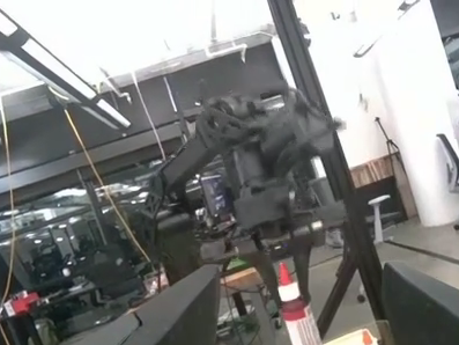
Query: How far must the end effector move forward until its tips are level with the bottle? A rough figure will do.
Result: 27 centimetres
Query: how much up/down does the arm need to go, in the tool frame, to face the bottle straight on
A rough figure will do.
Result: Down 22 centimetres
